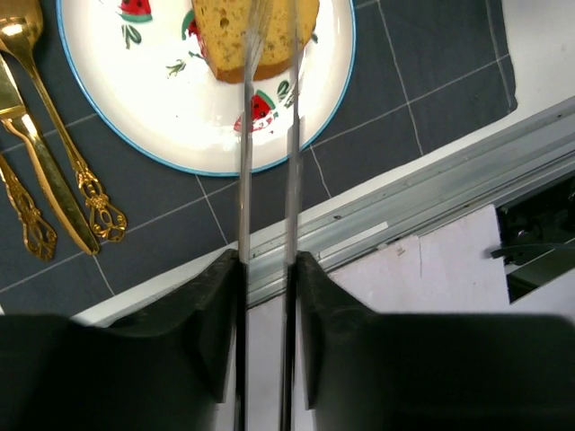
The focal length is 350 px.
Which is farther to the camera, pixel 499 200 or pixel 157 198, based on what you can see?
pixel 499 200

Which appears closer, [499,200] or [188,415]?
[188,415]

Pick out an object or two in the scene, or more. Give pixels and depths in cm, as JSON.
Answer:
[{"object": "plate", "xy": [180, 117], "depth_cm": 26.3}]

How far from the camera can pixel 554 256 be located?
1.310 feet

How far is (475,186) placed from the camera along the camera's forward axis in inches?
13.74

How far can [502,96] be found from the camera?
1.101 feet

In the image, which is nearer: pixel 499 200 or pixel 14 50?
pixel 14 50

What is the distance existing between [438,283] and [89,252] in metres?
0.325

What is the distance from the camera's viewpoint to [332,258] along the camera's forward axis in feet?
1.065

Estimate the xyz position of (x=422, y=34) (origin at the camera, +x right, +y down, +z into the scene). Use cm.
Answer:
(12.3, -16.0, 30.4)

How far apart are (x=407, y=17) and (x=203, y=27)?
0.176m

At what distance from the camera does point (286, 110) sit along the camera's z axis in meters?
0.281

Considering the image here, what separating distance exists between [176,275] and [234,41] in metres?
0.185

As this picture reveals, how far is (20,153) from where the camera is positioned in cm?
24.6

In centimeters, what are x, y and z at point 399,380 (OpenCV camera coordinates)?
(1.0, 1.4, 3.0)

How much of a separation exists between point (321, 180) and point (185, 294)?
0.742 feet

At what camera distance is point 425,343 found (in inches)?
1.24

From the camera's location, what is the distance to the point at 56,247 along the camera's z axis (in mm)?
265
